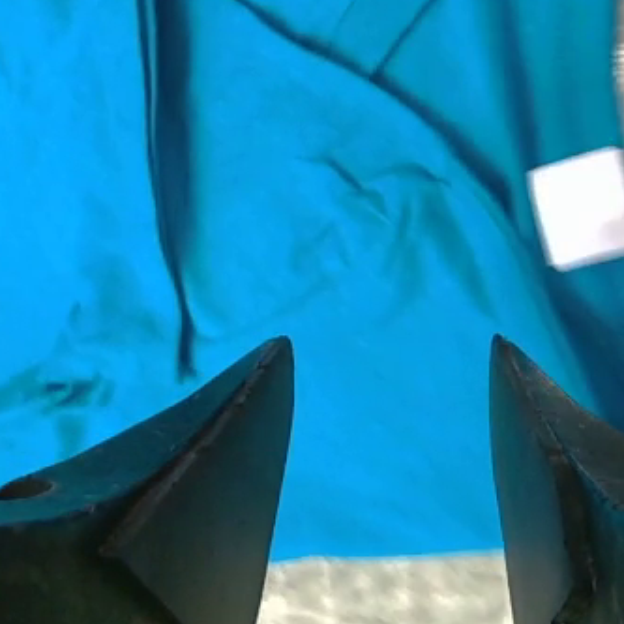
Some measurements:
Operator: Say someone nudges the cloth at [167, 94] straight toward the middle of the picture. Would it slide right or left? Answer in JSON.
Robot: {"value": "right"}
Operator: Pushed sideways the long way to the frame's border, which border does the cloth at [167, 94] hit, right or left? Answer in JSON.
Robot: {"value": "right"}
